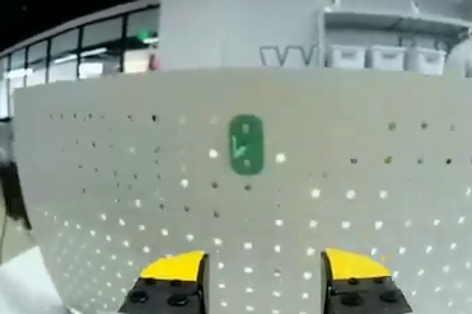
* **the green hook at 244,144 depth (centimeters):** 19.5
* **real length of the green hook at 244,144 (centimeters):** 4.5
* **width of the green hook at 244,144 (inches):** 1.0
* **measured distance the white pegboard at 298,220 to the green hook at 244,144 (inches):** 2.8
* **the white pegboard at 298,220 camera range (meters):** 0.195
